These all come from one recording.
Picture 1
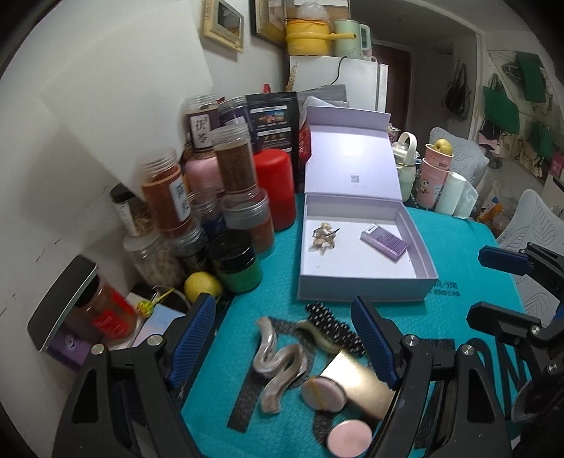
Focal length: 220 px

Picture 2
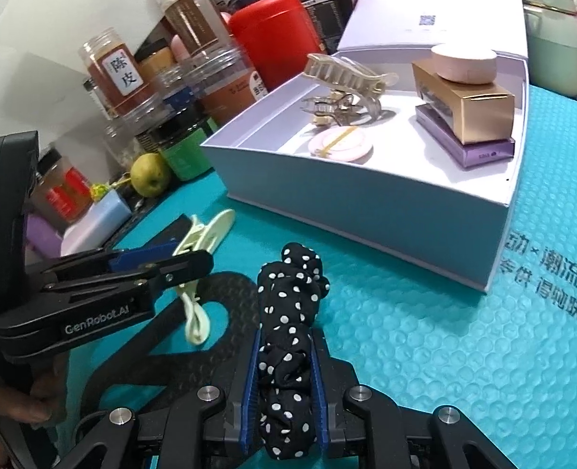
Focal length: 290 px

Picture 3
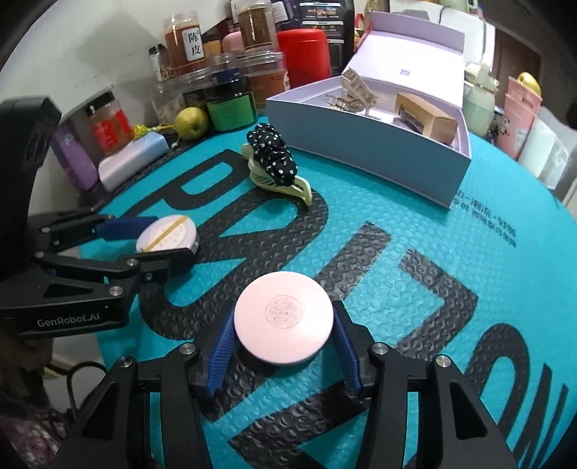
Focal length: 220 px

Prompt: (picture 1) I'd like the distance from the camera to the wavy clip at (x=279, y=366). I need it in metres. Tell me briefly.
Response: 0.217 meters.

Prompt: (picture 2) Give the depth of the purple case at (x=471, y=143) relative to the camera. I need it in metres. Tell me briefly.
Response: Looks like 0.168 meters.

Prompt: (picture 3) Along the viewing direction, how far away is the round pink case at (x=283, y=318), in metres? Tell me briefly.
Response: Close to 0.102 meters.

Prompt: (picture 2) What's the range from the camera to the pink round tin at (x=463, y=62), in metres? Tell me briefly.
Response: Around 0.142 meters.

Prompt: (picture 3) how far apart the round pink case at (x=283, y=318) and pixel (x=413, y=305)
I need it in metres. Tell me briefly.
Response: Around 0.085 meters, point to point.

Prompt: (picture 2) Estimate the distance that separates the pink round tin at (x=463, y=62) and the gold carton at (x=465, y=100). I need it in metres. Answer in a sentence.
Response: I'd say 0.029 meters.

